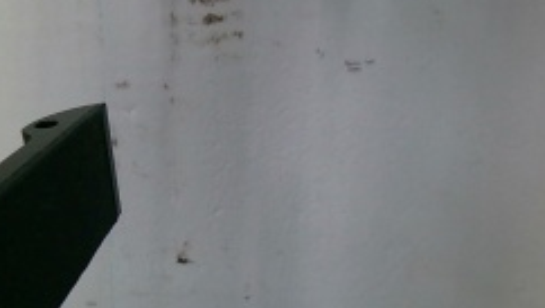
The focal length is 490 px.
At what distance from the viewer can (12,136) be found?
27.5cm

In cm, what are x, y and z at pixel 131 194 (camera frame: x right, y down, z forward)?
(-7.7, 2.2, 27.9)

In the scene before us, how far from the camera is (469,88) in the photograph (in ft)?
0.873

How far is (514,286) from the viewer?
287 mm

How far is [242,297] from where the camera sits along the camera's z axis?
0.289 meters

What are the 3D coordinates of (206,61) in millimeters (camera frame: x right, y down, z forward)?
(-36, -50, 266)

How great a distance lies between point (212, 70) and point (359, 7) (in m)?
0.087

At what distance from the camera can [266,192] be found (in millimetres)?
278

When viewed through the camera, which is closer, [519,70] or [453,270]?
[519,70]

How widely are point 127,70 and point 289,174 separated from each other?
0.344 feet

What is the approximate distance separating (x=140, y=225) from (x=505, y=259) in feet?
0.692

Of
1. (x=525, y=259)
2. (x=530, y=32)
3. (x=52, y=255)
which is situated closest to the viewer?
(x=52, y=255)

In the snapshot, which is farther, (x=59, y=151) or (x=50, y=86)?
(x=50, y=86)

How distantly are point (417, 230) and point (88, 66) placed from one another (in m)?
0.205

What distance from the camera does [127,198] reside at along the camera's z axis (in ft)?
0.917

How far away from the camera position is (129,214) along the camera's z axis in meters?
0.281

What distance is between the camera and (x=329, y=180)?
0.276 meters

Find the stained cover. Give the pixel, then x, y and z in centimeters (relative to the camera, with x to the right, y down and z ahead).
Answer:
(278, 178), at (0.4, 1.3, 27.6)
